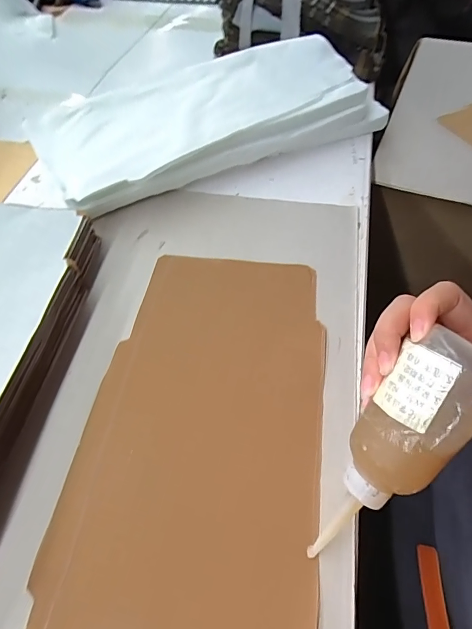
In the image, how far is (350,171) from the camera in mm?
503

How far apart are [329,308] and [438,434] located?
0.592 ft

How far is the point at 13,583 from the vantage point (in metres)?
0.270

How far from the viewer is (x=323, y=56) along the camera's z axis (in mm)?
530

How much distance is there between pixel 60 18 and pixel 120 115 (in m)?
0.566

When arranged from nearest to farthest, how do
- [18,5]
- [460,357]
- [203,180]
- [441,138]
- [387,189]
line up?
[460,357] → [203,180] → [387,189] → [441,138] → [18,5]

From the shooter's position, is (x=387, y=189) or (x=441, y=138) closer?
(x=387, y=189)

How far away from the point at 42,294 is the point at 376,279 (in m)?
0.526

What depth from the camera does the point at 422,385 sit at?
0.705 feet

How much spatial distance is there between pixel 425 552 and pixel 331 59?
0.589m

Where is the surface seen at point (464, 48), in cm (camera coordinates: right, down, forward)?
(46.2, -53.7, 76.8)

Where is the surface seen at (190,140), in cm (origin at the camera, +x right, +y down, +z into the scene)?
(-6.0, -22.8, 49.8)

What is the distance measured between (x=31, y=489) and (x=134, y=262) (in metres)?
0.240

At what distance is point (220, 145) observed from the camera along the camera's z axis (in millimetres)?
461

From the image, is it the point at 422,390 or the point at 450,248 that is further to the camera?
the point at 450,248

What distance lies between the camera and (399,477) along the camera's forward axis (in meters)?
0.227

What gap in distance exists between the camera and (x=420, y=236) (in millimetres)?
568

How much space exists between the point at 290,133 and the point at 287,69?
0.417 ft

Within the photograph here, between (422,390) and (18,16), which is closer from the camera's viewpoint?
(422,390)

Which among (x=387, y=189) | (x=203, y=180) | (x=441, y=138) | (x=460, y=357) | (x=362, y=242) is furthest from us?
(x=441, y=138)

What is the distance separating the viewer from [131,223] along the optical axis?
45.0 centimetres

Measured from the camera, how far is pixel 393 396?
0.227m

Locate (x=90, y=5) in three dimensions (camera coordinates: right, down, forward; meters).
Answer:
(-0.319, -0.680, 0.837)
